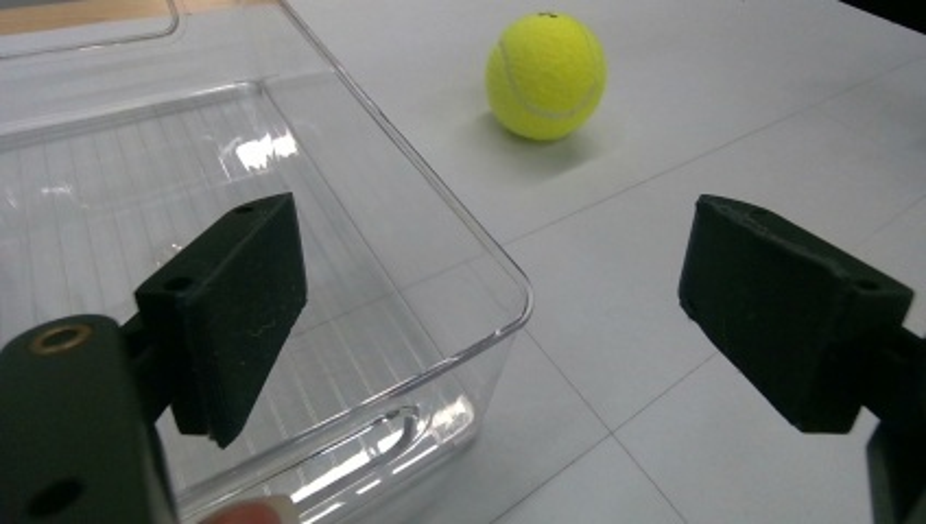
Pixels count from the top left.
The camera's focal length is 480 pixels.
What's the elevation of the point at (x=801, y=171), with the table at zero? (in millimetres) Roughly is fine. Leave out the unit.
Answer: 0
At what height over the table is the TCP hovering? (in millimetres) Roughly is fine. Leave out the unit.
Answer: 83
